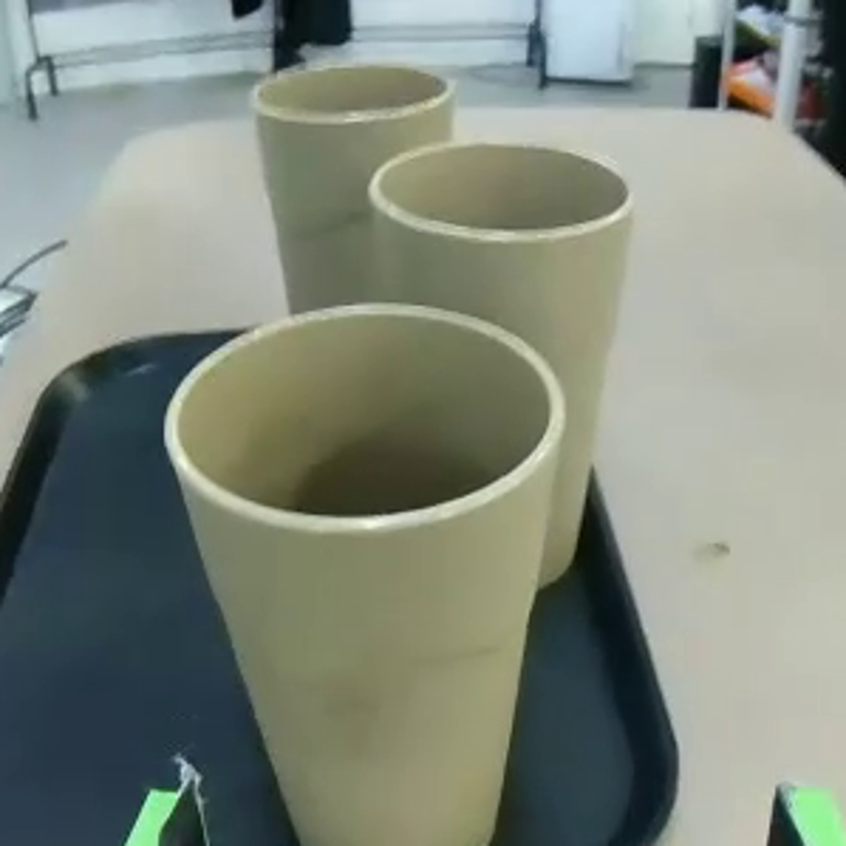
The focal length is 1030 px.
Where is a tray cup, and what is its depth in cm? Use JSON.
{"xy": [360, 451], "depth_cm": 27.2}
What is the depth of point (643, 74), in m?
3.95
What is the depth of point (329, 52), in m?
3.77
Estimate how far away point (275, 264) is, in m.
0.62
